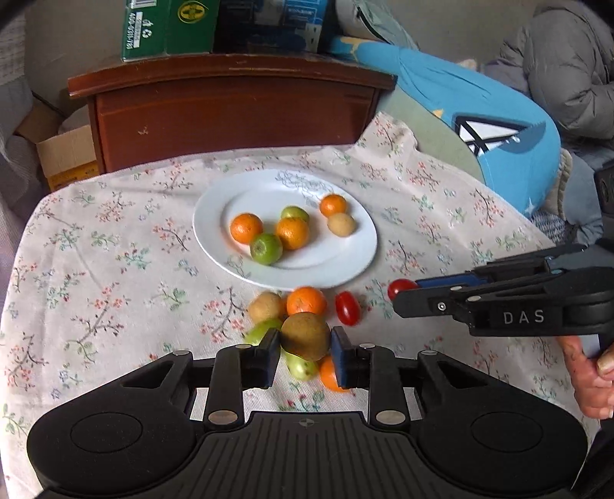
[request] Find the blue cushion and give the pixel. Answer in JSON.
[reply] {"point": [479, 127]}
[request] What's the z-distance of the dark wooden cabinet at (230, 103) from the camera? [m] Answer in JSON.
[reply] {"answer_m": 0.335}
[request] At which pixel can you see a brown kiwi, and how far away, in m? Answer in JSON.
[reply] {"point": [304, 335], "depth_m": 0.151}
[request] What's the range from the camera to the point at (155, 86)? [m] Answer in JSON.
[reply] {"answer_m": 0.264}
